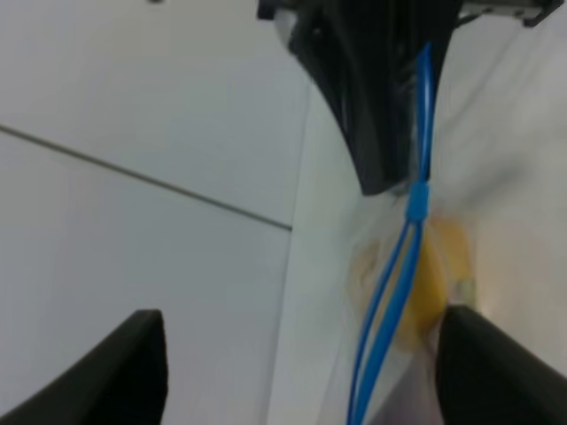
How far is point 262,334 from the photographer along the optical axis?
0.524 metres

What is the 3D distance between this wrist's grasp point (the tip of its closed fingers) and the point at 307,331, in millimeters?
358

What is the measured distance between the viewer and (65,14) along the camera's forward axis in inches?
20.43

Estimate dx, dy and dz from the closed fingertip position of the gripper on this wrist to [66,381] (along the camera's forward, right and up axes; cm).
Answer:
(-3.3, -4.1, 0.2)

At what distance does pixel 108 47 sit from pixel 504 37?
363mm

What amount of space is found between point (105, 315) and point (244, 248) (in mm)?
146

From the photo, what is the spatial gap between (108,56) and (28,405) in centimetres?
50.0

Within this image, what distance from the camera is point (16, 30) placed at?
0.492 metres

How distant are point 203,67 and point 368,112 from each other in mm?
426

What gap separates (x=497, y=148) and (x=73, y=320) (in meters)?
0.355

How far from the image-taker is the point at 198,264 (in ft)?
1.685

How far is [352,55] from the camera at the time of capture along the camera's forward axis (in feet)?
0.601

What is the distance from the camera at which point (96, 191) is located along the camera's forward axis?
0.488 metres

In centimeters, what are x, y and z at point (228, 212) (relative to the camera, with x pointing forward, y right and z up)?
(54.3, -6.1, 0.4)

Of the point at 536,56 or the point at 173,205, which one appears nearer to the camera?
the point at 536,56

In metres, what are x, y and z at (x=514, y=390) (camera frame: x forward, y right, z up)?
(0.088, 0.036, -0.028)

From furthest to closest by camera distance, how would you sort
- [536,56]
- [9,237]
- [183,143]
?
[183,143], [9,237], [536,56]

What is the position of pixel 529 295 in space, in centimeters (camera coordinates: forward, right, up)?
(30.0, 13.3, -4.4)

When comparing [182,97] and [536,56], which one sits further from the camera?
[182,97]

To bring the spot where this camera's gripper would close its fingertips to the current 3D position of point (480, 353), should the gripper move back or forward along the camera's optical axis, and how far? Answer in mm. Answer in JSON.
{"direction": "back", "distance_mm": 24}

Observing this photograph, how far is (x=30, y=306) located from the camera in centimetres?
43.7

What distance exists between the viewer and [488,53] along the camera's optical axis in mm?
390

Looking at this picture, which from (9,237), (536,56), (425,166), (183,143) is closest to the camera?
(425,166)

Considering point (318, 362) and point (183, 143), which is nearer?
point (318, 362)

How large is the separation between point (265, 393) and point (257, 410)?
0.017 m

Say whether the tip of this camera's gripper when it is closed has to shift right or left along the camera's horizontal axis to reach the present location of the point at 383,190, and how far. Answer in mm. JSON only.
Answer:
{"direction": "right", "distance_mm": 30}

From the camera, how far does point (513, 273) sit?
0.313m
